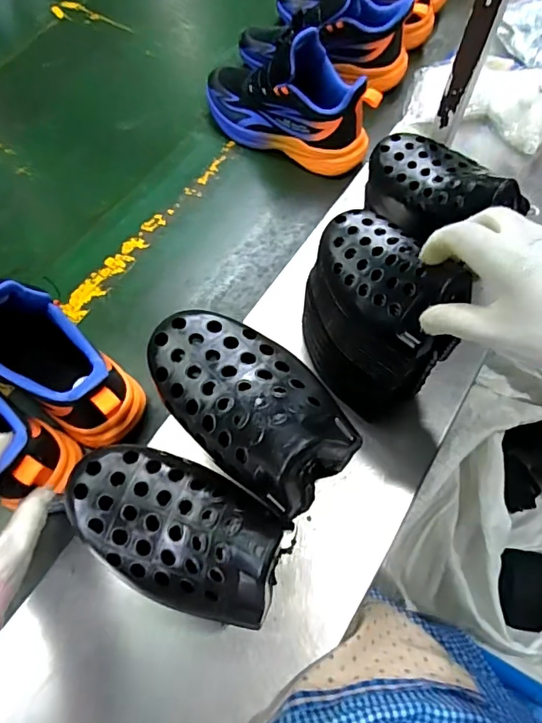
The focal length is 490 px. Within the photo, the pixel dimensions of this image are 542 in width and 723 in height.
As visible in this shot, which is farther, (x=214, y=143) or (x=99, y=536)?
(x=214, y=143)

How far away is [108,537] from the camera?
0.994ft

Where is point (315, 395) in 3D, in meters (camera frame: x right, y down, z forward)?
(0.027, 0.021, 0.306)

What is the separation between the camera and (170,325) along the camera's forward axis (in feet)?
1.065

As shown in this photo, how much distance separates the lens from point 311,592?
0.417m

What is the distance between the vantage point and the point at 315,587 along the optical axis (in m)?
0.420

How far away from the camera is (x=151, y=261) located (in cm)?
60.2

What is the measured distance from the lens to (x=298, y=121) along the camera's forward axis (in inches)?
24.64

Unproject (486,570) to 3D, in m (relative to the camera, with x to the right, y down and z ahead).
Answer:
(0.290, 0.282, 0.665)

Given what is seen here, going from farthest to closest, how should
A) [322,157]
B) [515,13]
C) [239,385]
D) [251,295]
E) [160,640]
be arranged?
[515,13] > [322,157] > [251,295] > [160,640] > [239,385]

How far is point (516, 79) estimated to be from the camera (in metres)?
0.687

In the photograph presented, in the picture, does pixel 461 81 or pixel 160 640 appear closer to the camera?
pixel 160 640

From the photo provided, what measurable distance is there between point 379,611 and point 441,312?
282 mm

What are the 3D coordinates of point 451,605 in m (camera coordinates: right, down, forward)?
(0.259, 0.350, 0.710)

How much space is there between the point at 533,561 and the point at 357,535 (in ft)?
1.770

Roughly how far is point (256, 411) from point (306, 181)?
18.52 inches

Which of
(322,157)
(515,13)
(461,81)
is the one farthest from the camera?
(515,13)

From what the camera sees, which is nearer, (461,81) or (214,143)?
(461,81)

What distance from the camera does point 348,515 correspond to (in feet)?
1.467

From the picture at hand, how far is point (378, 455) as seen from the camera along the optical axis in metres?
0.473

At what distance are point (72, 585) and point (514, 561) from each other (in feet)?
2.340

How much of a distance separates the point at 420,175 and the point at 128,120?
49.1 centimetres

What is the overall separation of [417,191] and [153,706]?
1.549 feet
